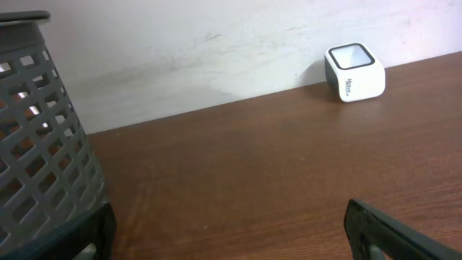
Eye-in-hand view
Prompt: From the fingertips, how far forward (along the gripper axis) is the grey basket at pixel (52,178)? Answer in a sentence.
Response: To be level with the grey basket, the gripper must still advance 13.8 centimeters.

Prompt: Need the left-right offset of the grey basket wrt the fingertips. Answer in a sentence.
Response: Centering the tool tip on the grey basket calls for a sideways translation of 20.1 centimeters to the left.

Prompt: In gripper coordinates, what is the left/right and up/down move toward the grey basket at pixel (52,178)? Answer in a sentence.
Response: Aligning the claw with the grey basket at pixel (52,178) in the gripper's frame takes 20.1 centimeters to the left and 8.9 centimeters down.

